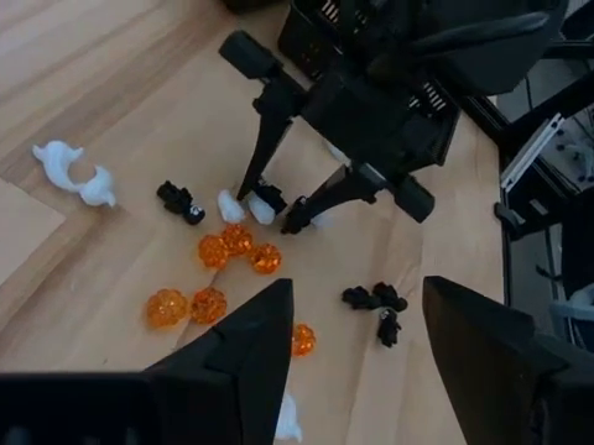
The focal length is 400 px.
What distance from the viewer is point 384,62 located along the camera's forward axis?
231mm

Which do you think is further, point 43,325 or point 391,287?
point 391,287

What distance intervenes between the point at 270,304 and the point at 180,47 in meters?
0.33

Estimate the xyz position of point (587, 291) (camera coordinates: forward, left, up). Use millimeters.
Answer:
(1351, -1044, -247)

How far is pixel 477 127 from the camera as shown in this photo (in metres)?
0.66

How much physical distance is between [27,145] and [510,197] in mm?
695

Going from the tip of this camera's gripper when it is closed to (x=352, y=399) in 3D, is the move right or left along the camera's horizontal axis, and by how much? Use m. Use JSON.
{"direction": "right", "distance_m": 0.023}

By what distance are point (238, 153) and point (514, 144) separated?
54.3 cm

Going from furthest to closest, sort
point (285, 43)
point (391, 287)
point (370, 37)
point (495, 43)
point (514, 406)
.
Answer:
point (285, 43)
point (391, 287)
point (370, 37)
point (495, 43)
point (514, 406)

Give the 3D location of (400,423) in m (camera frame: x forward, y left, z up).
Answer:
(0.313, -0.083, -0.162)

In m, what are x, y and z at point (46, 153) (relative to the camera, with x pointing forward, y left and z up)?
(0.246, 0.146, 0.040)

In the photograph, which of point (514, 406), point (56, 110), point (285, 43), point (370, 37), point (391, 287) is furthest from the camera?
point (285, 43)

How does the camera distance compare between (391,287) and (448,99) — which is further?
(448,99)

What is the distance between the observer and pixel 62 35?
296 mm

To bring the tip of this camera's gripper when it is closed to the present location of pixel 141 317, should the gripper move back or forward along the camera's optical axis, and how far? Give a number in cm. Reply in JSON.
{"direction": "forward", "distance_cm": 13.5}

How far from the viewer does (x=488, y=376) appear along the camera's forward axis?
0.238ft

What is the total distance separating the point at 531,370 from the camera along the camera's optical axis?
0.06 m

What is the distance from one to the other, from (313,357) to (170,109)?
0.720 feet

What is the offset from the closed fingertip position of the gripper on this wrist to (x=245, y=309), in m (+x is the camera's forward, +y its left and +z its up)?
(-0.025, 0.029, 0.002)

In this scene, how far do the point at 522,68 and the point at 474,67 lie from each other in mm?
25

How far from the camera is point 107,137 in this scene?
0.922 feet

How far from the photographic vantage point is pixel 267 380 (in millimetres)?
88

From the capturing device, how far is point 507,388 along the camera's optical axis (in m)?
0.07

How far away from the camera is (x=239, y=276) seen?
0.29 m

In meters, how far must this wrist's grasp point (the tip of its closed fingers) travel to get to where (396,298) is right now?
0.27

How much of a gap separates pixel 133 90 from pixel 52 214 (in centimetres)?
11.7
